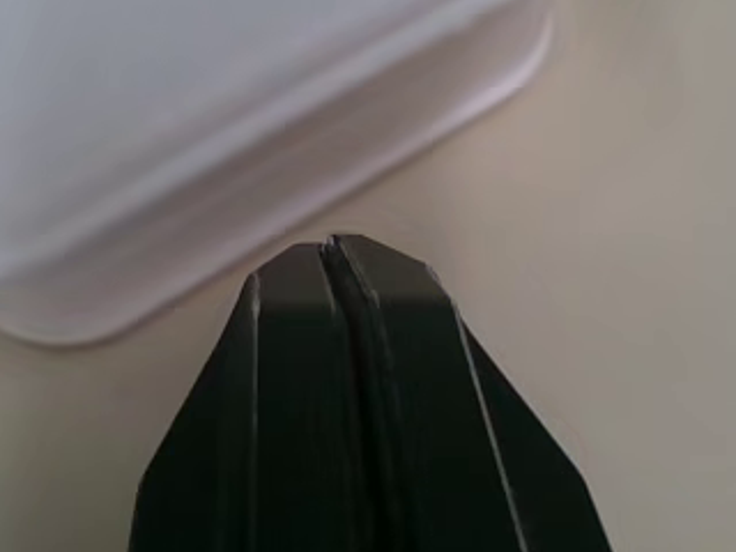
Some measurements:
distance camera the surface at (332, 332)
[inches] Approx. 2.8 in.
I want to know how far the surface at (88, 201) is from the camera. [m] Approx. 0.089 m.
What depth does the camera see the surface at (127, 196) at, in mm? Approx. 89 mm.
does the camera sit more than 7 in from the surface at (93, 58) No.
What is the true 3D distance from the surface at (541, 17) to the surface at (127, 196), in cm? Approx. 5.8 cm.
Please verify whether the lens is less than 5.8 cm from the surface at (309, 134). No.
